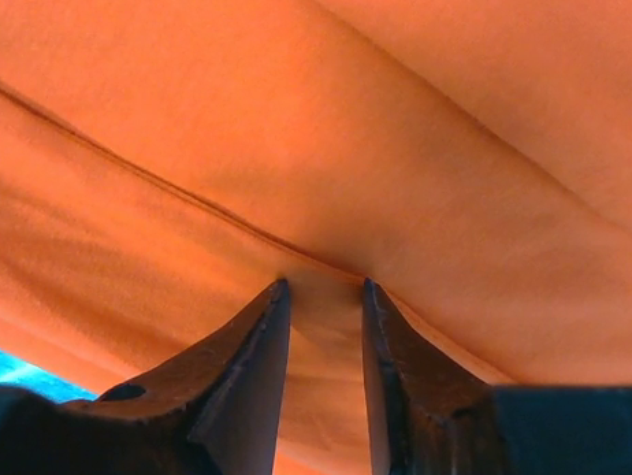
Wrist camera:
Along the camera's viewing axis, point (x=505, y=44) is 108 millimeters out.
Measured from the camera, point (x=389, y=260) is 144 millimeters away.
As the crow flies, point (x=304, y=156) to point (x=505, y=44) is 50 millimeters.
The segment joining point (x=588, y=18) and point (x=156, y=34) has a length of 90 millimeters.
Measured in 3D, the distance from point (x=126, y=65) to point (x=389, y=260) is 79 millimeters.
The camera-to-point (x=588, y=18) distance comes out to 107 millimeters.
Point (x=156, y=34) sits 112 millimeters from the camera.
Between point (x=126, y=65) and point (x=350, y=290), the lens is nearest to point (x=126, y=65).
